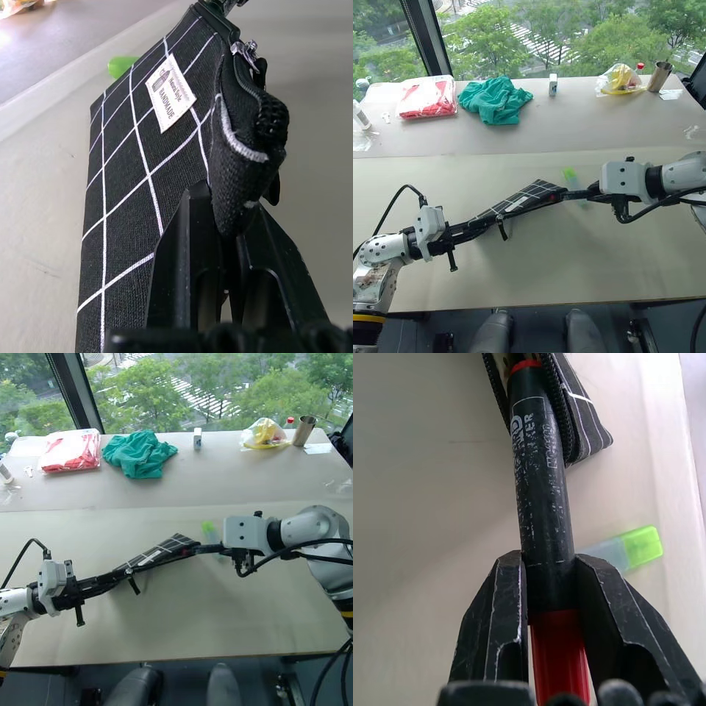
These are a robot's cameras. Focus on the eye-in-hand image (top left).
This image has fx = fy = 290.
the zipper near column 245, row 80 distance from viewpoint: 7.4 cm
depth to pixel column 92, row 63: 33.4 cm
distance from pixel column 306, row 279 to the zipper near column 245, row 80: 5.0 cm
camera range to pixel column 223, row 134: 6.3 cm
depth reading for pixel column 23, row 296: 16.2 cm
